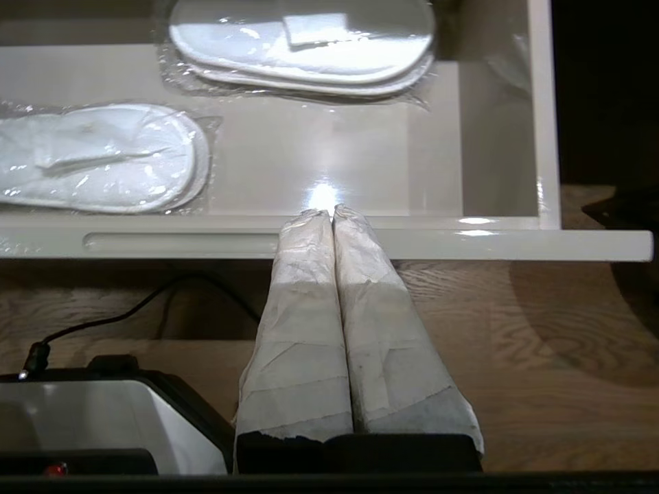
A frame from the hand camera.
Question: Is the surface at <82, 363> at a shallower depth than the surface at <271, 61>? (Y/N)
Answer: N.

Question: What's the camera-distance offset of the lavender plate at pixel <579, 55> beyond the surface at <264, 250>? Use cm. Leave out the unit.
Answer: Lavender plate not visible.

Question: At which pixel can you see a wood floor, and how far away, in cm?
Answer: <537, 322>, 88.2 cm

